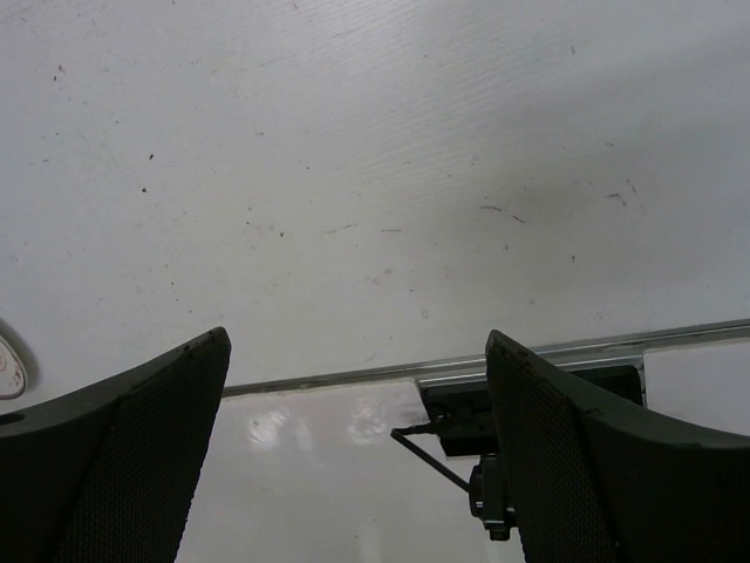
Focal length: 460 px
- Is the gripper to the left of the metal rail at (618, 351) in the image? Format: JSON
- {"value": true}
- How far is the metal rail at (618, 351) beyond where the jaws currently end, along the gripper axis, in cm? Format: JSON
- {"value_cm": 12.7}
